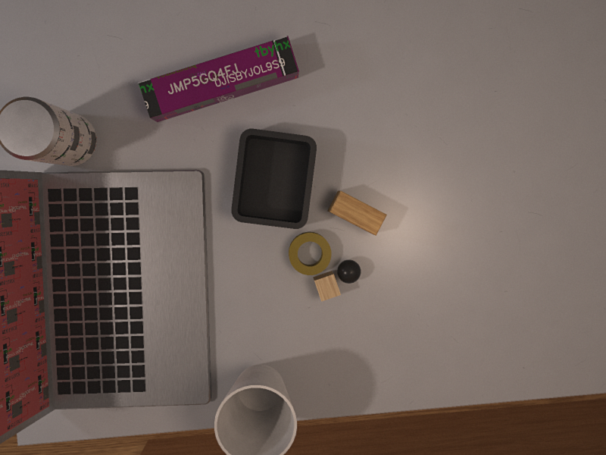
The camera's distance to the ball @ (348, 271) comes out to 67cm.
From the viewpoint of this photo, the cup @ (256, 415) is 69cm away.
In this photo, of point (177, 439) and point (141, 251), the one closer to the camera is point (141, 251).
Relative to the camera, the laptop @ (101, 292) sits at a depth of 68cm.
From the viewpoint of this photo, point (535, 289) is 71cm away.
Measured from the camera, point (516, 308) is 71cm away.
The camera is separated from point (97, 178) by 67cm.
